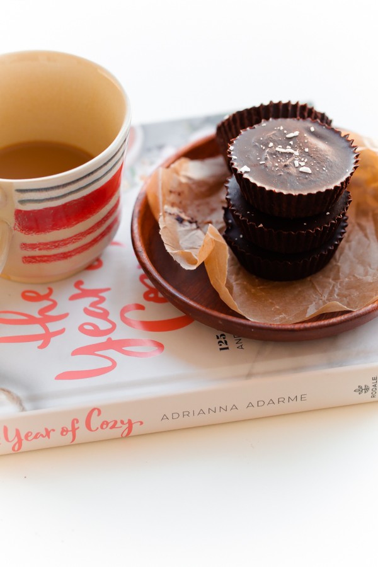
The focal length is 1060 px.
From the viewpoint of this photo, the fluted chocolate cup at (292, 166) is 57.0 cm away.
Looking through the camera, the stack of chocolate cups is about 56.0 cm away.
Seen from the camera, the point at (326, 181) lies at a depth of 56.2 cm.
